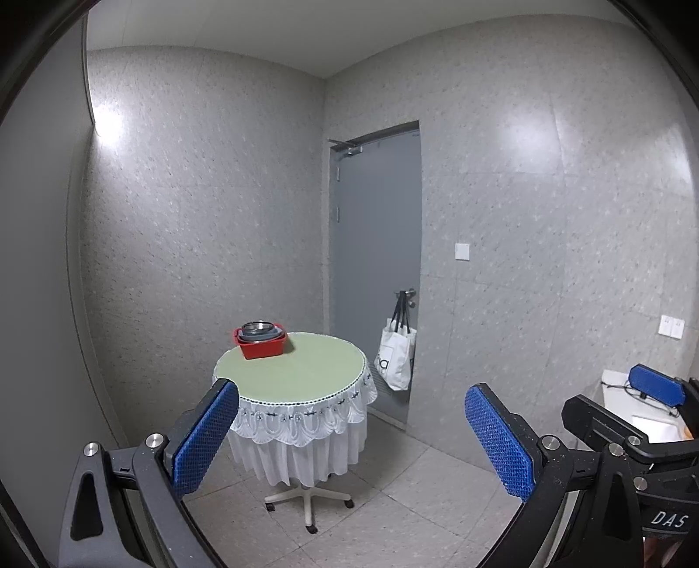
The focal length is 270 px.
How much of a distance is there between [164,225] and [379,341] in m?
1.74

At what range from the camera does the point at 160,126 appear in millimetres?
1091

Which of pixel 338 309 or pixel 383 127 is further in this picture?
pixel 338 309

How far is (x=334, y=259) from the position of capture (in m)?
2.27

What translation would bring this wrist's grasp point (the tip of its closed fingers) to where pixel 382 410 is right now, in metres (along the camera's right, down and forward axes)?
(0.258, 0.849, 1.990)

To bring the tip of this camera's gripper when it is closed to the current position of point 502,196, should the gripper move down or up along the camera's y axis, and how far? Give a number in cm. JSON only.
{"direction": "up", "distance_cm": 60.1}

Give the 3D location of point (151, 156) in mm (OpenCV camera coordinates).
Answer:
(-1219, -898, 1127)

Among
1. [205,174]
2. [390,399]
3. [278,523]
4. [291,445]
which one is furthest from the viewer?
[390,399]

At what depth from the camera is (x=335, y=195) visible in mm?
2137

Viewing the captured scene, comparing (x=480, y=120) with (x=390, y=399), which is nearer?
(x=480, y=120)

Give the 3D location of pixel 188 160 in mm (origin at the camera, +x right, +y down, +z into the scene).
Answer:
(-1046, -919, 1318)

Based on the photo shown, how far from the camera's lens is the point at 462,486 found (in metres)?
1.32

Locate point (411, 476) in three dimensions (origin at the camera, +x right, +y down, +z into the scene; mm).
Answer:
(384, 1111, 1450)

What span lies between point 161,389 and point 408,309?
182.6 cm

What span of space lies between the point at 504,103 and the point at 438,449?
2.29 m

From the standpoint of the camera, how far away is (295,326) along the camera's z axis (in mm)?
2267

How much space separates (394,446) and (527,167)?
1.96 metres

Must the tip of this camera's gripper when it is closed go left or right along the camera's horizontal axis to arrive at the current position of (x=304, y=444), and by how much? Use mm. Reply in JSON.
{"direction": "left", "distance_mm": 146}

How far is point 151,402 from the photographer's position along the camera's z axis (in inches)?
55.86

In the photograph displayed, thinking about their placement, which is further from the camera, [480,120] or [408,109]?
[408,109]

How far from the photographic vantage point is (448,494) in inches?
50.14

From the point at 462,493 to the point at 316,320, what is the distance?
1.84m

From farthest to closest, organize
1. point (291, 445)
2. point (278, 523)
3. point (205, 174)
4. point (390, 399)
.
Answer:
point (390, 399)
point (205, 174)
point (278, 523)
point (291, 445)

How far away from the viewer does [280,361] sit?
1079mm

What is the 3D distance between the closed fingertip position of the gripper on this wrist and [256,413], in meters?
0.76

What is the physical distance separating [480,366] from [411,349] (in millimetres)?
507

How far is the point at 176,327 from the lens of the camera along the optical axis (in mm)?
1520
